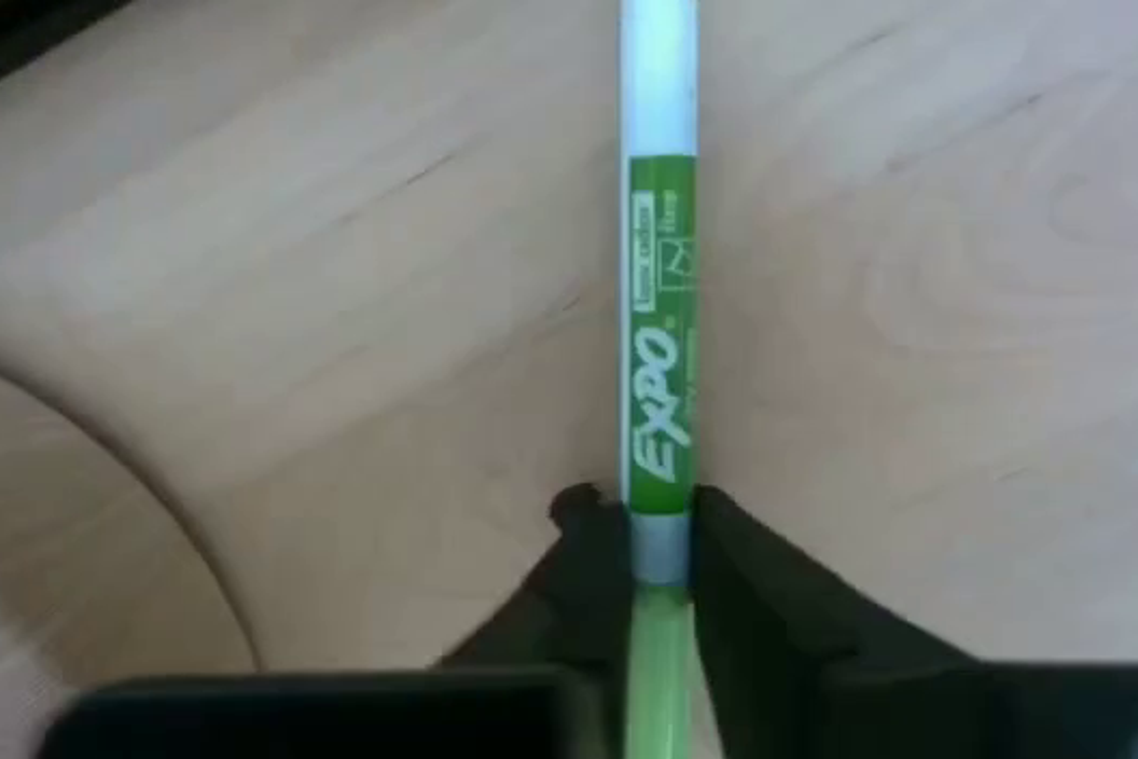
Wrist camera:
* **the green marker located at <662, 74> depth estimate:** 8.5 centimetres
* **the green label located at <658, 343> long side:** 4.6 centimetres
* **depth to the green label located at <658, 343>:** 9.1 centimetres
